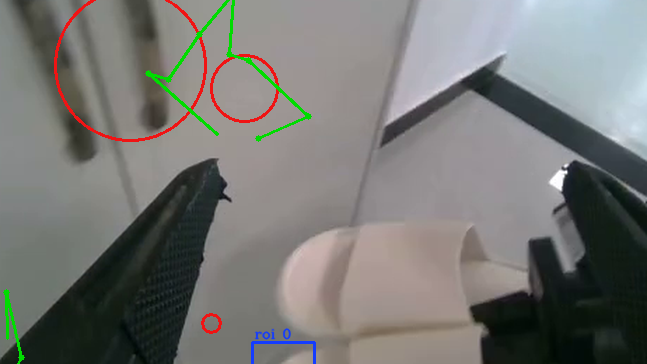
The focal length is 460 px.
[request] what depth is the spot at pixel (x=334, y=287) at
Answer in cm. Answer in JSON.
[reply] {"estimate_cm": 31.4}
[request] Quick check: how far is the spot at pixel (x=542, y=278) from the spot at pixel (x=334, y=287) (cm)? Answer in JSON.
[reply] {"estimate_cm": 13.5}
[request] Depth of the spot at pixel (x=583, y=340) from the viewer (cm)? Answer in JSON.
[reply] {"estimate_cm": 23.9}
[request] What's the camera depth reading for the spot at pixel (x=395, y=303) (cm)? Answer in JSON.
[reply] {"estimate_cm": 28.5}
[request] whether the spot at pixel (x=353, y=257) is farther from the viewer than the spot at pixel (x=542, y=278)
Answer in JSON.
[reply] {"estimate": true}
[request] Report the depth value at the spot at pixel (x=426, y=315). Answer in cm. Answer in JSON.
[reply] {"estimate_cm": 27.4}
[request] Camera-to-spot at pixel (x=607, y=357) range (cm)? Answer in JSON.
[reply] {"estimate_cm": 23.5}
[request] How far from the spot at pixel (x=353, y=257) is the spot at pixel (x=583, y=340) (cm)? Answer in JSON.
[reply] {"estimate_cm": 14.9}
